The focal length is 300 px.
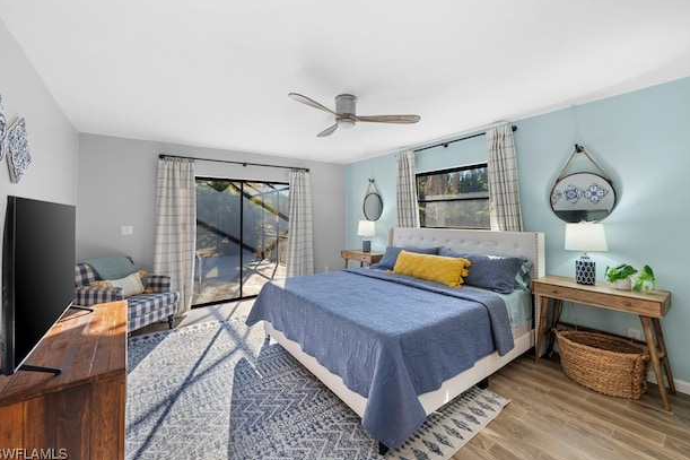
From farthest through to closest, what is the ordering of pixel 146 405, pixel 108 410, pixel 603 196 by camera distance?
pixel 603 196
pixel 146 405
pixel 108 410

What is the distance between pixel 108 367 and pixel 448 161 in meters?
4.02

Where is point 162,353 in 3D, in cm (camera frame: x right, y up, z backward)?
(-183, -124, -304)

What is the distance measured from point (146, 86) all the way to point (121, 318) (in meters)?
1.86

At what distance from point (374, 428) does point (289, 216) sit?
4.13 metres

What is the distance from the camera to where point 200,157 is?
4.56 m

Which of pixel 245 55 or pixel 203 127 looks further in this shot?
pixel 203 127

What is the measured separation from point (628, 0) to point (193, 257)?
16.5 ft

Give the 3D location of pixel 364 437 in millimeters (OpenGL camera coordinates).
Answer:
(125, -1317, -1896)

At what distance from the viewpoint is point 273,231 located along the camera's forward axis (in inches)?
215

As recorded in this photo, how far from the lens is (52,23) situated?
5.62ft

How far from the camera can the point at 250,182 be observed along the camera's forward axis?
5092mm

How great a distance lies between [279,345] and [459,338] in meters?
1.92

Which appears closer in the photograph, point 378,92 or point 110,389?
point 110,389

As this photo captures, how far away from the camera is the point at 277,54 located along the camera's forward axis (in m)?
2.00

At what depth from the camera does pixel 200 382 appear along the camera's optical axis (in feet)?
8.32

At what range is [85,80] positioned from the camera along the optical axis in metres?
2.42

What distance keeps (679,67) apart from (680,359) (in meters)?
2.28

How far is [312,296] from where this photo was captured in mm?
2638

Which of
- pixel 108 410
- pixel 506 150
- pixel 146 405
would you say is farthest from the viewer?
pixel 506 150

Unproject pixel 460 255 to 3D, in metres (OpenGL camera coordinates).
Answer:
(1.33, -0.30, -3.39)

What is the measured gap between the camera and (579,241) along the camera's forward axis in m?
2.58
